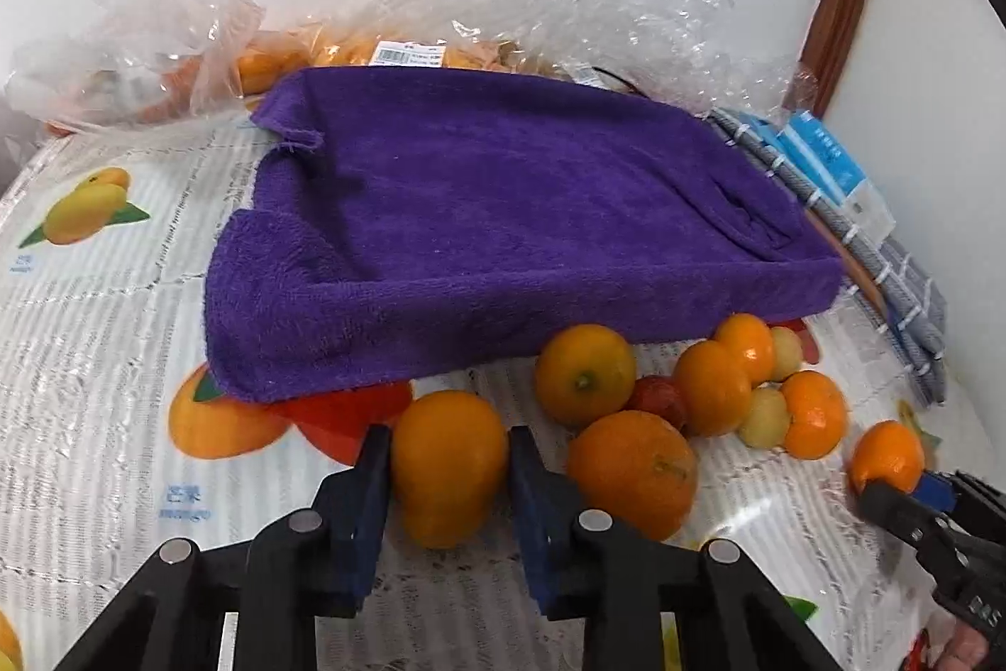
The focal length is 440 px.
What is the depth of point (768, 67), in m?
0.434
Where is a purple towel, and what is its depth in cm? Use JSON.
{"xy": [499, 240], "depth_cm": 19.1}
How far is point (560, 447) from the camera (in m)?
0.137
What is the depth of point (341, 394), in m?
0.136
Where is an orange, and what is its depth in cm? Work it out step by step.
Location: (449, 467)
Edges: (391, 469), (505, 469)
Size in the image = 505 - 391 = 114 px
True size ≈ 2.8 cm
Depth = focal length · true size / size in the image = 440 · 2.8 / 114 = 10.8 cm
